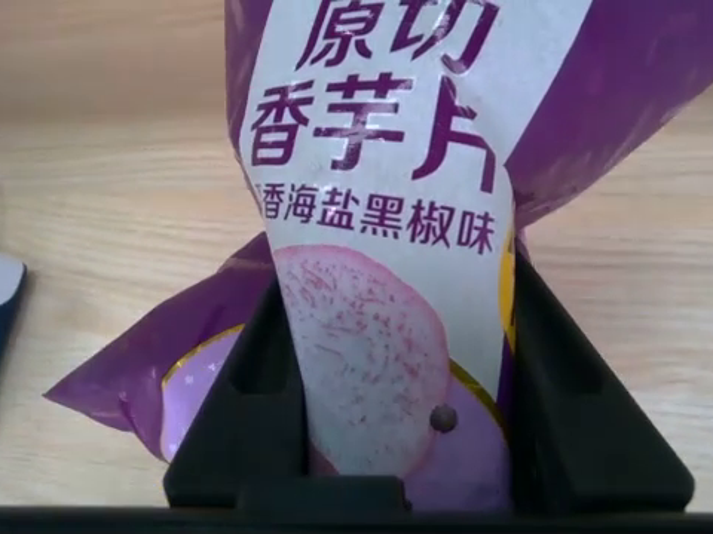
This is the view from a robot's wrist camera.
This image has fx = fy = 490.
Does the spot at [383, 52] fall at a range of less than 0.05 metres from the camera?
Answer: No.
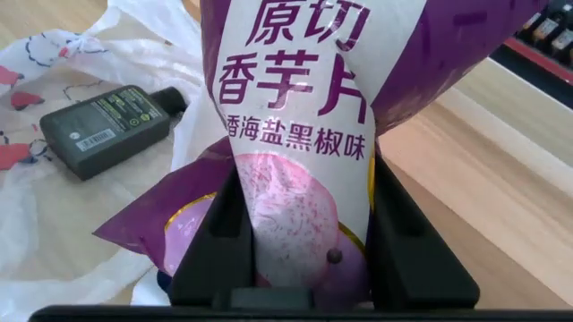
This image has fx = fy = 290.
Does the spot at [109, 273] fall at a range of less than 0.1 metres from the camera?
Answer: No.
